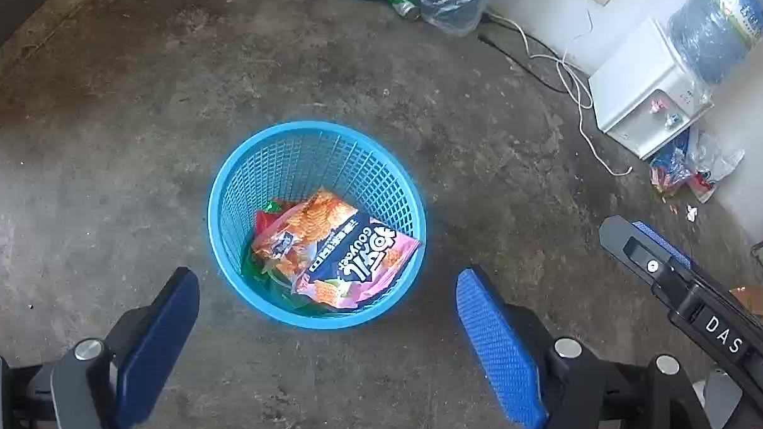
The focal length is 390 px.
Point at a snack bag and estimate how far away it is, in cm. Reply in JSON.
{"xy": [339, 255], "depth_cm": 44.9}
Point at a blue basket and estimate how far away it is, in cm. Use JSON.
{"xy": [287, 161], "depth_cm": 51.8}
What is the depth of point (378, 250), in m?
0.44
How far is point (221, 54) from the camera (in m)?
0.78
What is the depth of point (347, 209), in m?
0.49
